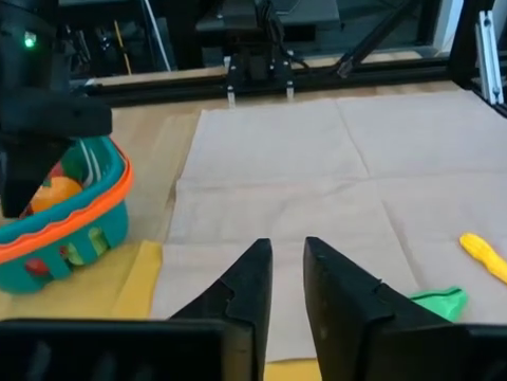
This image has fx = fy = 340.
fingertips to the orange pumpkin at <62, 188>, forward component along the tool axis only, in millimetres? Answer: Approximately 247 millimetres.
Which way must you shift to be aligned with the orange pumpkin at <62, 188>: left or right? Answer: Left.
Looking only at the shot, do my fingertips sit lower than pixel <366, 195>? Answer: Yes.
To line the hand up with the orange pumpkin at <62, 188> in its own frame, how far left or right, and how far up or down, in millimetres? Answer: Left 220 millimetres / down 64 millimetres.
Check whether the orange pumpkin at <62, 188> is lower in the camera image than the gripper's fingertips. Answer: No.
